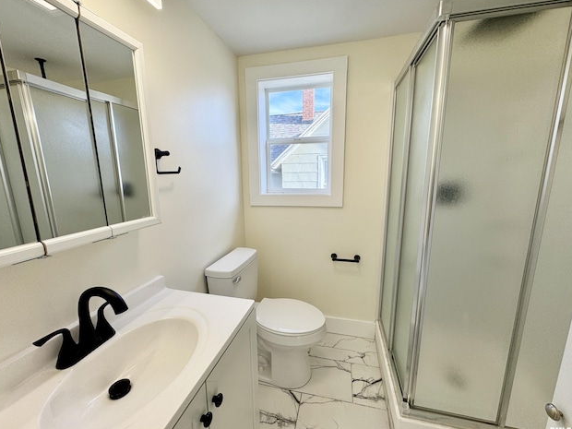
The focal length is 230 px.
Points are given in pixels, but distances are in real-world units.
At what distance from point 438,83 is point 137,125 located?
3.93ft

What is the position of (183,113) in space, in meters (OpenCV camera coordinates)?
(-0.55, -0.54, 1.25)

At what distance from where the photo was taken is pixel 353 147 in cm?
177

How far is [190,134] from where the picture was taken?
4.31ft

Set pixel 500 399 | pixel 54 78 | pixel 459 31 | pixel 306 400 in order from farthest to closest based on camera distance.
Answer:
pixel 306 400
pixel 500 399
pixel 459 31
pixel 54 78

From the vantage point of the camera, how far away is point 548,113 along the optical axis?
0.90 meters

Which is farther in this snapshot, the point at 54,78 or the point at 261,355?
the point at 261,355

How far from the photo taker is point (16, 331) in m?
0.64

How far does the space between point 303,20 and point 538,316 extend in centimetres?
193

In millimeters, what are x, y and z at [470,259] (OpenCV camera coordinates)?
(810, 199, 1033)

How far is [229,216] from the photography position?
1785mm

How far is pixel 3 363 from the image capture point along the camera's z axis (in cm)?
60

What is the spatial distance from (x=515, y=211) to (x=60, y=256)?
5.54 feet

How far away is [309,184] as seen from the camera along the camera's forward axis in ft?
6.55

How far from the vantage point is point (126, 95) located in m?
0.90

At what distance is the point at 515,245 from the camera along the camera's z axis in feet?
3.28

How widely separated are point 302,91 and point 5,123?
175 cm

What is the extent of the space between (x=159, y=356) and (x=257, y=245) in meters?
1.26

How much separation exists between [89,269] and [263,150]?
1469mm

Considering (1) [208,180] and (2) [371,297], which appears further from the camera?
(2) [371,297]

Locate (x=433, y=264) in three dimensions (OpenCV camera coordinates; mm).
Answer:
(662, 225, 1060)

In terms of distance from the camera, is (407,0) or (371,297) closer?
(407,0)

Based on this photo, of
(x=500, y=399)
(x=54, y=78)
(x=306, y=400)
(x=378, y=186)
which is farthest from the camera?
(x=378, y=186)
